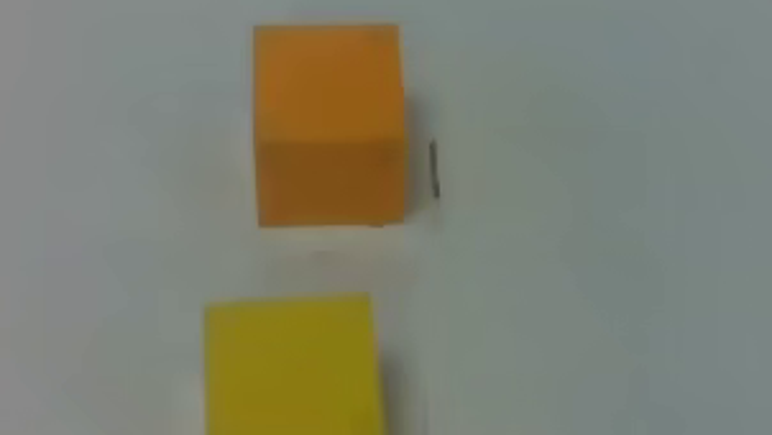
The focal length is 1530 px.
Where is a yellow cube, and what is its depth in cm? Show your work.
Location: (295, 408)
Edge pixels: (205, 417), (381, 404)
Apparent span = √((381 - 205)² + (417 - 404)²) = 176 px
Actual span ≈ 3.9 cm
Depth = focal length · actual span / apparent span = 1530 · 3.9 / 176 = 33.9 cm
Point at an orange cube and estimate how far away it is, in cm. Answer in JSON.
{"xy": [328, 126], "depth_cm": 39.4}
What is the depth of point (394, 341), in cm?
40.0
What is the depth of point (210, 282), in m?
0.407
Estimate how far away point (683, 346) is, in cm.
40.6
